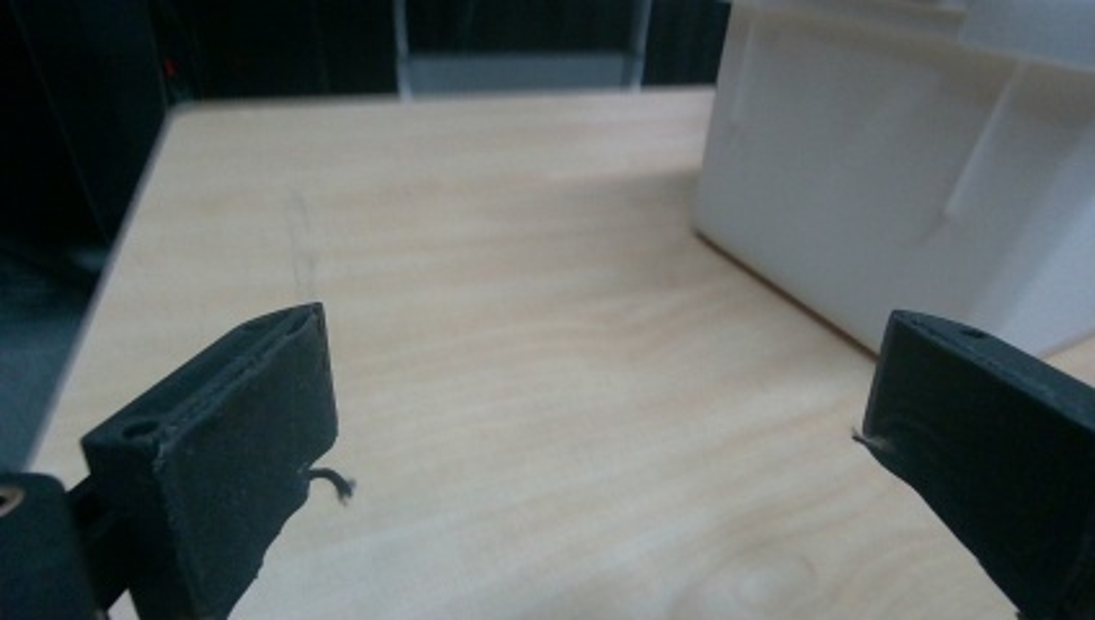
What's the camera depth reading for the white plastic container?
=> 221 millimetres
